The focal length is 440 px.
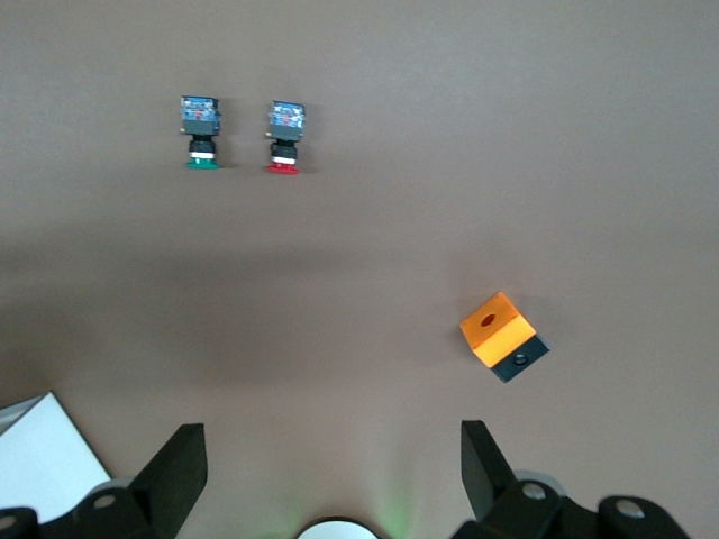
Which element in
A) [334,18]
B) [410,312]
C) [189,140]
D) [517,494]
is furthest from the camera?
[410,312]

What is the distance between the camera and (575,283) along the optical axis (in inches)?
22.75

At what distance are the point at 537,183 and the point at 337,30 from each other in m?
0.295

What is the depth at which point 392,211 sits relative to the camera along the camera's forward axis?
0.543 m

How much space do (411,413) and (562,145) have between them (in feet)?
1.374

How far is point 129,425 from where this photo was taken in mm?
645

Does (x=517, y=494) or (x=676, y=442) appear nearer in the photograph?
(x=517, y=494)

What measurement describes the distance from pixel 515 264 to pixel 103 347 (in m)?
0.574

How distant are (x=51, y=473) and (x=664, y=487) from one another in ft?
2.999

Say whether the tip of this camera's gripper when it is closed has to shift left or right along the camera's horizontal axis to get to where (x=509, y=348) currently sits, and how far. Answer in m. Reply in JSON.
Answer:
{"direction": "right", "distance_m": 0.188}

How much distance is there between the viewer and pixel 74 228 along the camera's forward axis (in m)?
0.546

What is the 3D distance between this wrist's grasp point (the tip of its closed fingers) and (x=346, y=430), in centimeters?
52.2

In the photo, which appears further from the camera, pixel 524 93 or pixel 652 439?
pixel 652 439

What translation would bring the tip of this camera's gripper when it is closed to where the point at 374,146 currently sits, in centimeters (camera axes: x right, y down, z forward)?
(2.6, -20.8, 35.3)

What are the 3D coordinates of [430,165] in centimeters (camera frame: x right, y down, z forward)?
(8.3, -12.8, 52.5)

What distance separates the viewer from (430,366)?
61.9cm

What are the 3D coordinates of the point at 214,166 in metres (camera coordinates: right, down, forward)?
(-0.170, -0.120, 0.497)

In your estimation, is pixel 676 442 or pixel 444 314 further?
pixel 676 442

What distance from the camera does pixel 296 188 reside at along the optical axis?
0.532 m

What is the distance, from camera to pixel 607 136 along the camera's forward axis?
51.5 centimetres

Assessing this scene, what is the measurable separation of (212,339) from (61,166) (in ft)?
0.928

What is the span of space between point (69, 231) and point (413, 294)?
0.450 m

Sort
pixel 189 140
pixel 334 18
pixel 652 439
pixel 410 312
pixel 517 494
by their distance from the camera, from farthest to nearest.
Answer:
pixel 652 439, pixel 410 312, pixel 189 140, pixel 334 18, pixel 517 494

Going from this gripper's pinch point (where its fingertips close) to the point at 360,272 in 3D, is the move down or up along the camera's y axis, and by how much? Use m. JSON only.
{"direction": "up", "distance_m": 0.058}

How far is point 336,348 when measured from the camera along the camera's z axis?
60.7cm

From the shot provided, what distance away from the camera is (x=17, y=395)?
625mm

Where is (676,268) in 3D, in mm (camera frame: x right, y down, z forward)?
(418, -3, 572)
